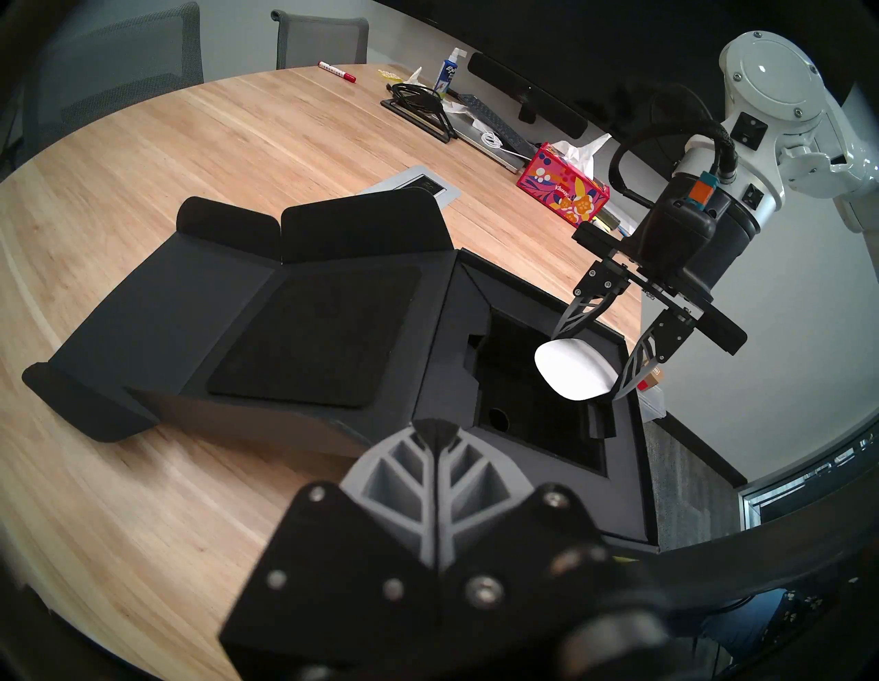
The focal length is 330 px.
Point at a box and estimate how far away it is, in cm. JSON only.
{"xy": [550, 181], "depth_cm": 85.7}
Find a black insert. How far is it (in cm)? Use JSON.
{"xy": [499, 362], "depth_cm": 35.0}
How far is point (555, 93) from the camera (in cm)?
98.8
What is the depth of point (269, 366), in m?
0.250
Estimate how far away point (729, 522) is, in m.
1.584
